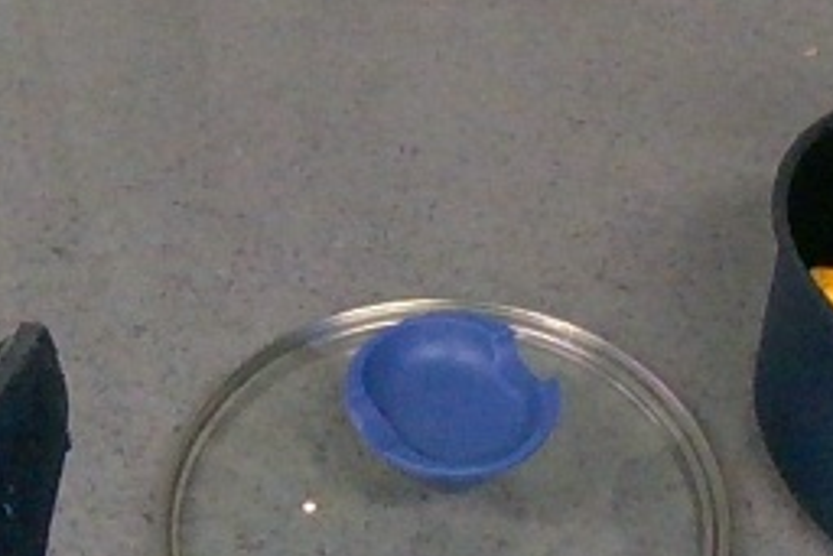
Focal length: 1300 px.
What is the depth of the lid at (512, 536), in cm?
38.1
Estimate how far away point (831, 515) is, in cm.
37.6
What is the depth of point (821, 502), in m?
0.379
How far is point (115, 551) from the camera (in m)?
0.374
